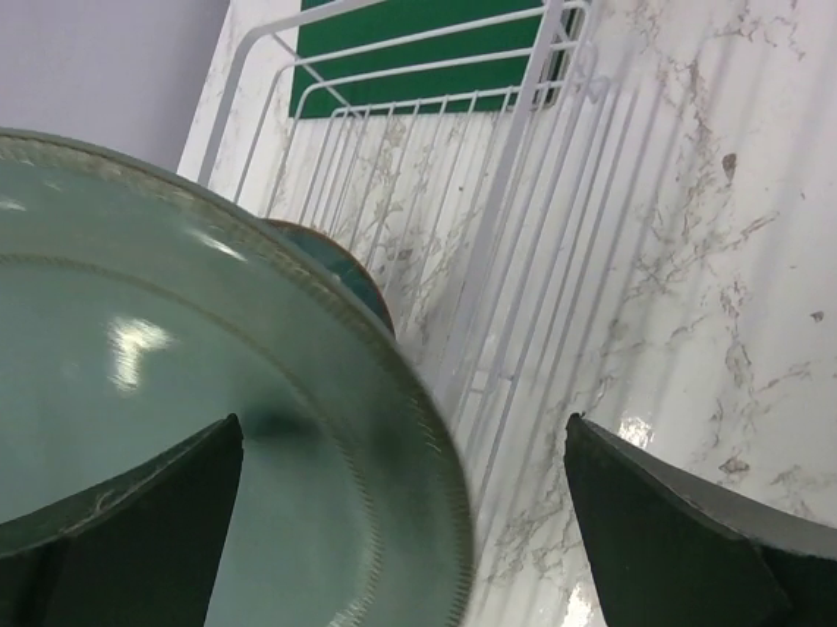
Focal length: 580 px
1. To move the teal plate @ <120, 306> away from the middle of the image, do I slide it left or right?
Left
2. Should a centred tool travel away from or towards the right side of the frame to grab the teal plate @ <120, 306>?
Away from
